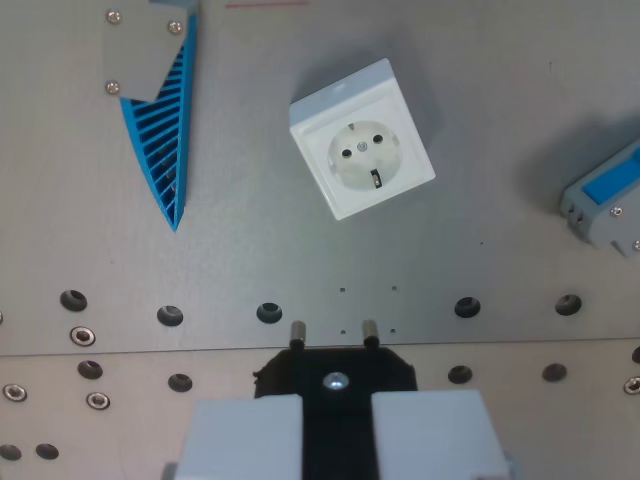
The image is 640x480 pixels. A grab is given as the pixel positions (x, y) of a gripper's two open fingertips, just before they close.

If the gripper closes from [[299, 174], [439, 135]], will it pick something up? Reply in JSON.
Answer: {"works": true}

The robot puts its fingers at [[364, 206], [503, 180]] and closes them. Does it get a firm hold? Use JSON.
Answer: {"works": false, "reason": "finger_hits_object"}

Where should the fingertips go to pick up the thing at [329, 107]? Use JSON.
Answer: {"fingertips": [[296, 166], [427, 105]]}

